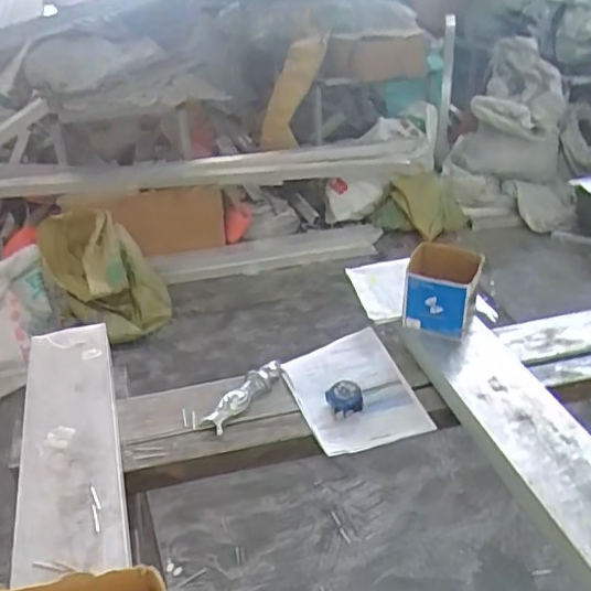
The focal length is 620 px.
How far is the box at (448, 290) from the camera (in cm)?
123.6
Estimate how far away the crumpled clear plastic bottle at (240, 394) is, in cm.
116.3
